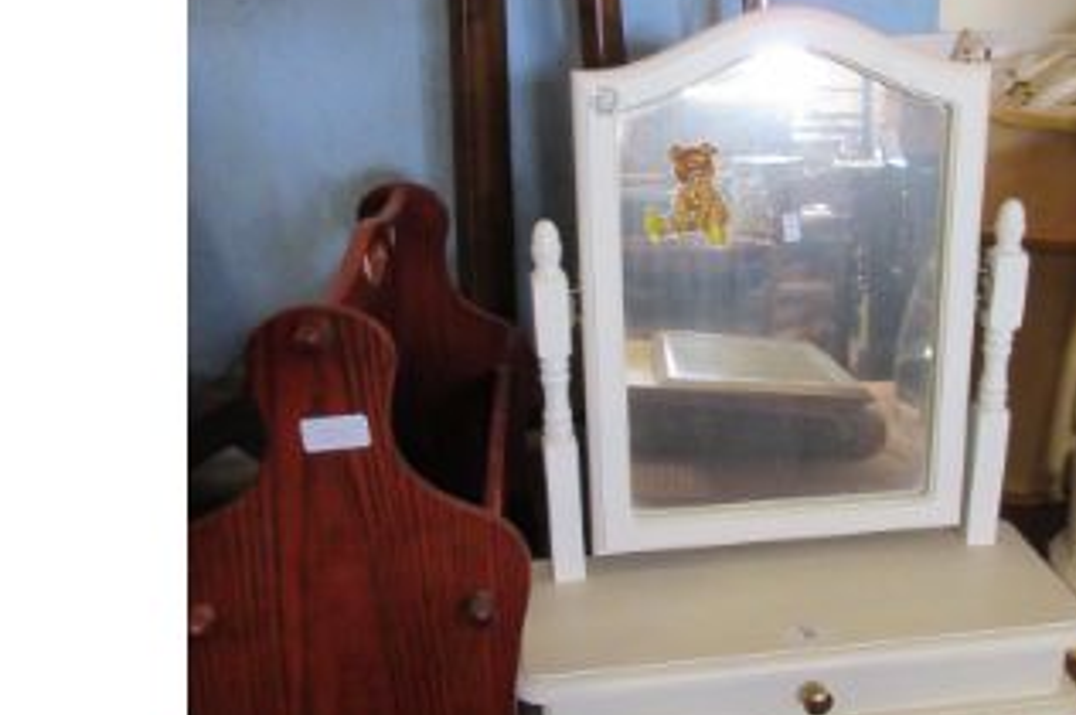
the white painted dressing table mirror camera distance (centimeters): 88.2
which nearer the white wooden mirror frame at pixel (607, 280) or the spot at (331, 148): white wooden mirror frame at pixel (607, 280)
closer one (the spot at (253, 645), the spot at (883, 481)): spot at (253, 645)
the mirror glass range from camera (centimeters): 85.5
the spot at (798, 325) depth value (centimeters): 86.7
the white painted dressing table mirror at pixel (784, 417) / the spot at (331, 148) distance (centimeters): 53.1
